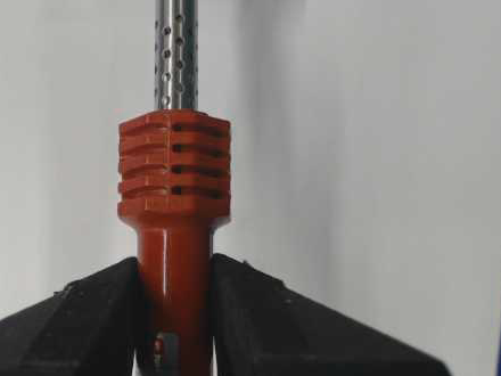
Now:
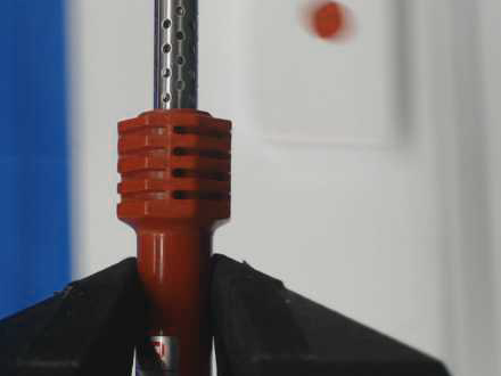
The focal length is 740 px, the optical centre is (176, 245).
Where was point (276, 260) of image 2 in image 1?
[52, 193]
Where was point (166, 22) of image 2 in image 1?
moved
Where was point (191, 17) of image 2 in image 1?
moved
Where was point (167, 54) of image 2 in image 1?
moved
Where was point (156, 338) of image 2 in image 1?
moved
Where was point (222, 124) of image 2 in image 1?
on the gripper
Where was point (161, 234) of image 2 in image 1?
moved
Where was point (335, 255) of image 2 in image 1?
hidden
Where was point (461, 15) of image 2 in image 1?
out of view
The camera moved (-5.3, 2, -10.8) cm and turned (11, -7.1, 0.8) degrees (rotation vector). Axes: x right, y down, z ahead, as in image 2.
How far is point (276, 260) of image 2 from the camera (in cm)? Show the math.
Same point in image 1: (52, 193)
Lens distortion: small
Without the rotation = (52, 193) rotated by (-11, 7.1, -0.8) degrees = (145, 337)
Parallax in x = 145 - 276 = -131 px
Pixels from centre = 145 - 176 = -31 px
Depth = (focal length * move right - pixels from centre * move ahead) / parallax = (740 * (-5.3) - (-31) * (-10.8)) / (-131) = (-3922 - 334.8) / (-131) = -4256.8 / (-131) = 32.5 cm
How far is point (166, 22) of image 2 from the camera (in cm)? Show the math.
Same point in image 1: it moved, so can't triangulate
Estimated depth: about 15.6 cm
